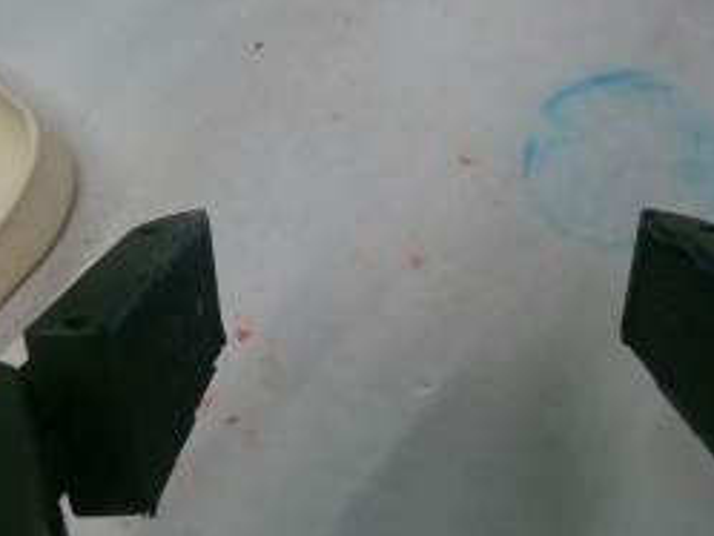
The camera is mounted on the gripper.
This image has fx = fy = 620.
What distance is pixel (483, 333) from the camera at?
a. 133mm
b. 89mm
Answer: a
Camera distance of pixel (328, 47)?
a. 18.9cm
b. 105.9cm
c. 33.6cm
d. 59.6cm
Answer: a
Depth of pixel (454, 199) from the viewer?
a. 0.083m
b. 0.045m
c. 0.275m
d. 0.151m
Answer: d
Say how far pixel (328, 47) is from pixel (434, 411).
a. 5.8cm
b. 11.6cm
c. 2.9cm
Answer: b
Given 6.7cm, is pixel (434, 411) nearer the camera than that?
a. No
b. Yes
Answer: a
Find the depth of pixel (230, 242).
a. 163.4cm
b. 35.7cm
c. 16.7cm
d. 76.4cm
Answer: c
